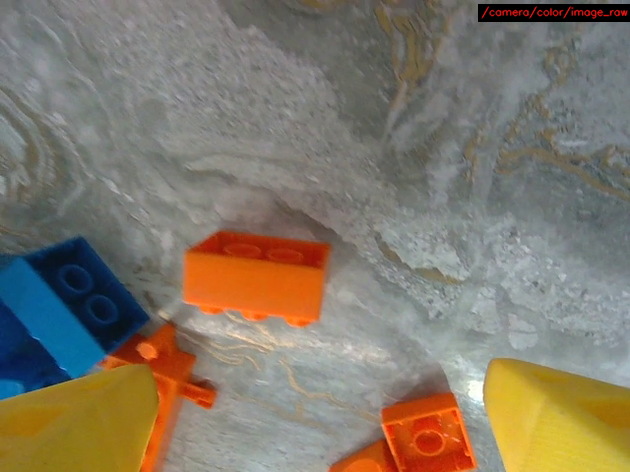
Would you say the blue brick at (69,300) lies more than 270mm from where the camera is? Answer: no
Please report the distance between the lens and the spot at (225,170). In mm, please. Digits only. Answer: 153
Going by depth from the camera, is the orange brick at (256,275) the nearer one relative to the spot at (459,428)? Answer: yes
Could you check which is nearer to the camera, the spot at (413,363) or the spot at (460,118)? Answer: spot at (460,118)
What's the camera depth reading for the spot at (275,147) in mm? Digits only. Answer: 149
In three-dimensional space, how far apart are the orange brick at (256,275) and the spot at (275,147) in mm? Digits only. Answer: 52
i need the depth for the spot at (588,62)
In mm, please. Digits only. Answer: 130
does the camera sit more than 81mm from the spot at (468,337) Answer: yes
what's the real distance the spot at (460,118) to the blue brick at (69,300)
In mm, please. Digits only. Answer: 163
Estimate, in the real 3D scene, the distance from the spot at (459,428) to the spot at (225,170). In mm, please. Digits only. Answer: 144
